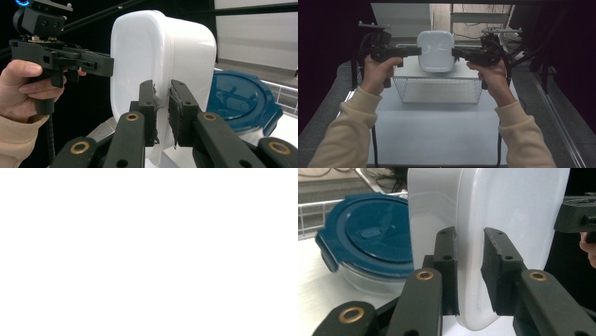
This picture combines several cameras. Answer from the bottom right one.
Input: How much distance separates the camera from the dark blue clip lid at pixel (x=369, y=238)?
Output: 0.238 m.
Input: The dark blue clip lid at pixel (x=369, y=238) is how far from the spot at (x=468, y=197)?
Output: 0.162 m.
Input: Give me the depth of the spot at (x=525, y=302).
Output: 0.070 m.
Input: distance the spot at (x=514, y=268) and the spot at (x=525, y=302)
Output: 0.016 m.
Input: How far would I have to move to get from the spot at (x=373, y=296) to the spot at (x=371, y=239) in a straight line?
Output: 0.074 m.
